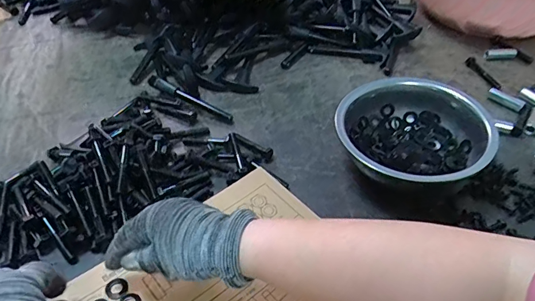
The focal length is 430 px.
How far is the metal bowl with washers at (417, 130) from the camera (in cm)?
50.3
